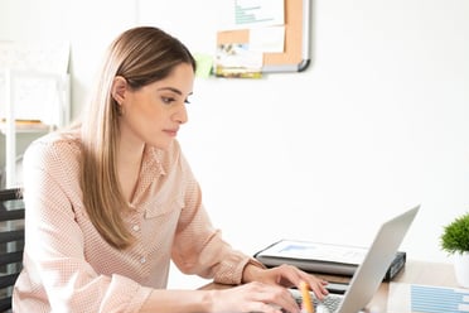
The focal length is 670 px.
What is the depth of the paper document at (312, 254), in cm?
167.5
